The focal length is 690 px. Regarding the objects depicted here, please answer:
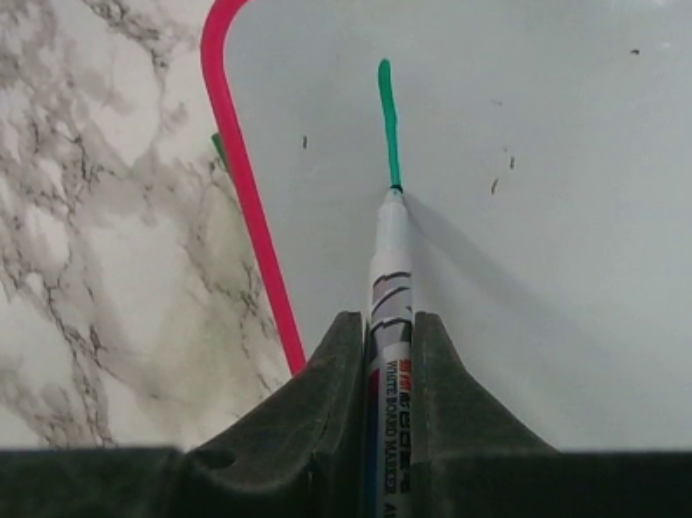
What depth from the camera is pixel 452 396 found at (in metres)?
0.104

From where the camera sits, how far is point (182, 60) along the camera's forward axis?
39.6 centimetres

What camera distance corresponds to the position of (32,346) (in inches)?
15.74

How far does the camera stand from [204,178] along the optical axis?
0.380 meters

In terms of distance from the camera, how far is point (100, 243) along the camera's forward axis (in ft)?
1.298

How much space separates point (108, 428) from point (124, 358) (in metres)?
0.037

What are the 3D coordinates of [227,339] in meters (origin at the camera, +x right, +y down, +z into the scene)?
(-0.060, 0.041, 0.361)

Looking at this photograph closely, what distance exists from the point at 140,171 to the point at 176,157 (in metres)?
0.023

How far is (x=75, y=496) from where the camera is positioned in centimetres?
4.0

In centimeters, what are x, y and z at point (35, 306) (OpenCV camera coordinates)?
(-17.2, 2.6, 40.3)

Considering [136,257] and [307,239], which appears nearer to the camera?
[307,239]

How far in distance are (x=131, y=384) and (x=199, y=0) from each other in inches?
8.55

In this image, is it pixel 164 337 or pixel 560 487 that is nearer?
pixel 560 487

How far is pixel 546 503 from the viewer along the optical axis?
0.038m

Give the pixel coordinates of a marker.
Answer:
(389, 260)

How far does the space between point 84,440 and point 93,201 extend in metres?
0.130

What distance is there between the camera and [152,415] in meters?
0.369

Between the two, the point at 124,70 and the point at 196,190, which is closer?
the point at 196,190
